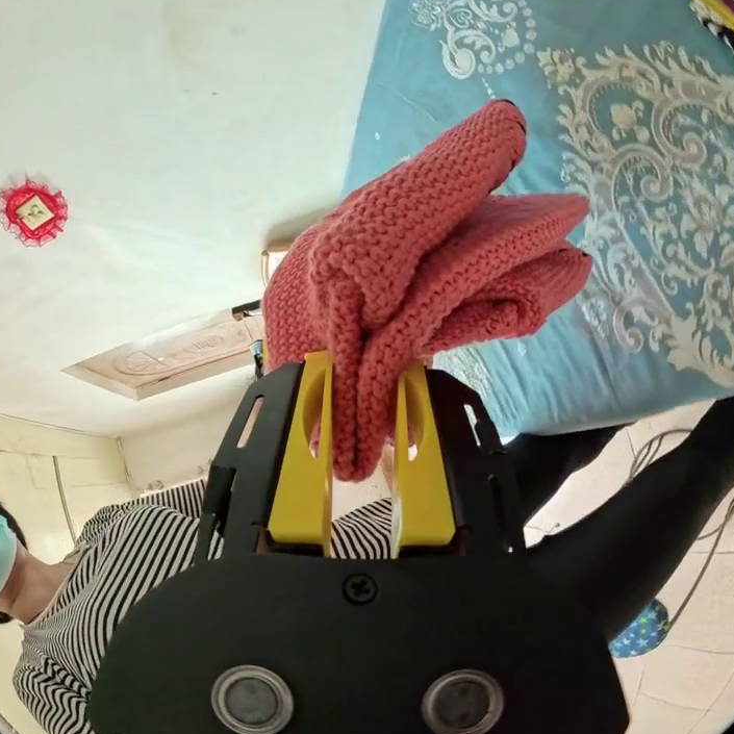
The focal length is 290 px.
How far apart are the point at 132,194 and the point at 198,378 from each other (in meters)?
2.08

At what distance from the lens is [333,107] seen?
70.8 cm

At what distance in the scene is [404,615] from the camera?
0.04 m

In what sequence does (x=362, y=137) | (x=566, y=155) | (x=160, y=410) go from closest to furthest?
(x=566, y=155) → (x=362, y=137) → (x=160, y=410)

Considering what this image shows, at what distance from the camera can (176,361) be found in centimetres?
217.3

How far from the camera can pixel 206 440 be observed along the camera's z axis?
3309 millimetres

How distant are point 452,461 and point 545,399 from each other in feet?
1.76

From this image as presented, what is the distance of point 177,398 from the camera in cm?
274.1

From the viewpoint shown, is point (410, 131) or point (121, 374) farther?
point (121, 374)

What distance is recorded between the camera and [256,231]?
113.7 centimetres

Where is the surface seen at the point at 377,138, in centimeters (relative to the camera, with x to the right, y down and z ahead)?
(3.3, -67.8, 71.3)

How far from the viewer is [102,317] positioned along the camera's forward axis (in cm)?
112.9

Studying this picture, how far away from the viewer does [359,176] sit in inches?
35.42

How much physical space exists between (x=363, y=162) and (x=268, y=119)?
1.134ft

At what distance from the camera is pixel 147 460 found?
10.386ft

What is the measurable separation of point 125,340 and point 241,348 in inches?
43.18

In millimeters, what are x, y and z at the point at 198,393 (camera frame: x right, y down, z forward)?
(-1798, 280, 2798)

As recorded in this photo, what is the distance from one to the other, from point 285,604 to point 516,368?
61.0cm

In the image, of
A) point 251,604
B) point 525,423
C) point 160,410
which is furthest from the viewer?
point 160,410

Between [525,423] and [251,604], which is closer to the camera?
[251,604]

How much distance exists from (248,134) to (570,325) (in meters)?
1.01

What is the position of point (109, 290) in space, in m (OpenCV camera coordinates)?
(-1.194, -0.349, 1.009)

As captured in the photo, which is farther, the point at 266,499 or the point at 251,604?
the point at 266,499
